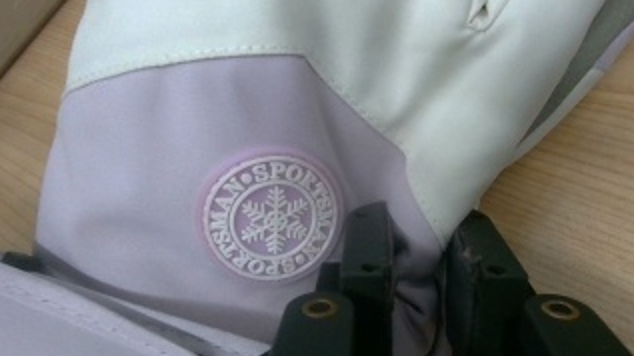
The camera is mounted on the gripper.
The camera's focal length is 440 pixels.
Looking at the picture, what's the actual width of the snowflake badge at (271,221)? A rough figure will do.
Roughly 3 centimeters.

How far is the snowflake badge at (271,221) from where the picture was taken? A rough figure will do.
Roughly 9 centimeters.

